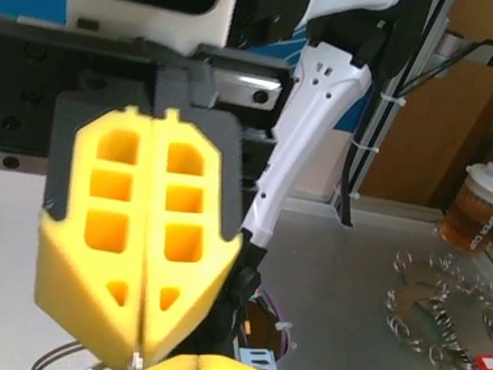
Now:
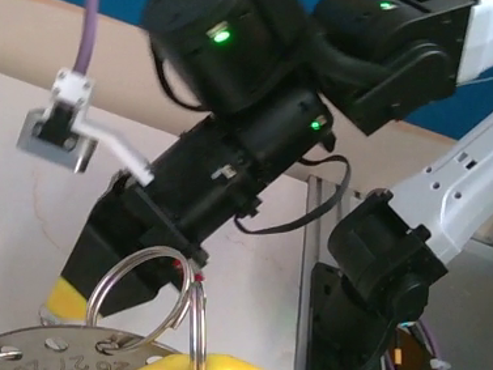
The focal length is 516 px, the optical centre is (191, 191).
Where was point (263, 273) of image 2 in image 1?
hidden
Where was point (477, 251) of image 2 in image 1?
[316, 211]
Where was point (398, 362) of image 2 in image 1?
[248, 332]
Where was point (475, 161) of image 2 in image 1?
[270, 165]
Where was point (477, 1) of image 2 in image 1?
moved
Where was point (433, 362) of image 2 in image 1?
[278, 325]
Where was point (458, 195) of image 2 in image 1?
[263, 195]
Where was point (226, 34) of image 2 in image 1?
moved
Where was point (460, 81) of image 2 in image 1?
moved
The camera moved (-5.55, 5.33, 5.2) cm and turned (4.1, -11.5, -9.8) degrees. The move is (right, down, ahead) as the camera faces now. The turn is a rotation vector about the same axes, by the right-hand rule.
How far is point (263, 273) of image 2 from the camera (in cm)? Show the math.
Match in image 1: hidden, so can't triangulate
Depth by eye ≈ 55.7 cm
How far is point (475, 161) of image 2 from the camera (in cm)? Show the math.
Match in image 1: (270, 165)
Lens distortion: small
Without the rotation = (270, 165) rotated by (-4.1, 11.5, 9.8) degrees = (381, 225)
Parallax in x = 381 − 475 = -94 px
Pixels from centre = 381 − 191 = 190 px
Depth = (focal length × move right − pixels from centre × move ahead) ÷ parallax = (516 × (-5.55) − 190 × 5.2) ÷ (-94) = (-2863.8 − 988) ÷ (-94) = -3851.8 ÷ (-94) = 41.0 cm
